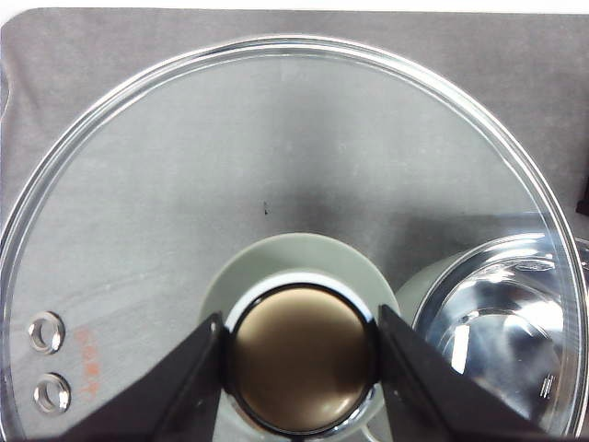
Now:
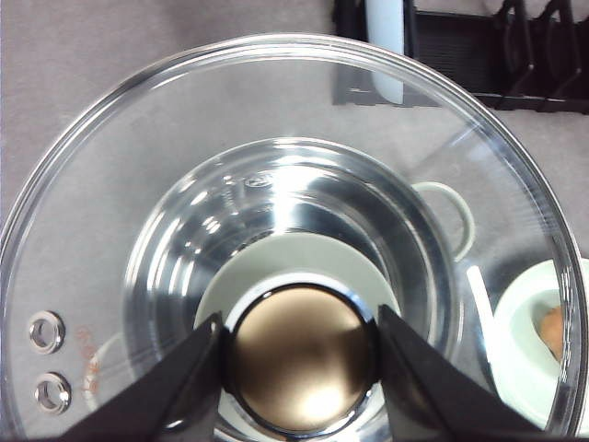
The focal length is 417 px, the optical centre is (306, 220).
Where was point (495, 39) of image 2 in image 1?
out of view
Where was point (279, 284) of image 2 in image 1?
moved
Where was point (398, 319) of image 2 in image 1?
on the gripper
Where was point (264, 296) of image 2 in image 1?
moved
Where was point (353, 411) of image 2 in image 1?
moved
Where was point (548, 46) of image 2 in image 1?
out of view
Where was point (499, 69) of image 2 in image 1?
out of view
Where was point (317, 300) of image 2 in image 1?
moved
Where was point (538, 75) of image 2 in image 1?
out of view
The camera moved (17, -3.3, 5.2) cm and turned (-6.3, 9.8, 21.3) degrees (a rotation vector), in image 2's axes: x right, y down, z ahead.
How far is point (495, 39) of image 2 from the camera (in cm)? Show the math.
Match in image 1: out of view, so can't triangulate
Estimated depth: about 51.3 cm
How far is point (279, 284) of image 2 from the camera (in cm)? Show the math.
Match in image 1: it moved, so can't triangulate
Estimated depth: about 11.6 cm
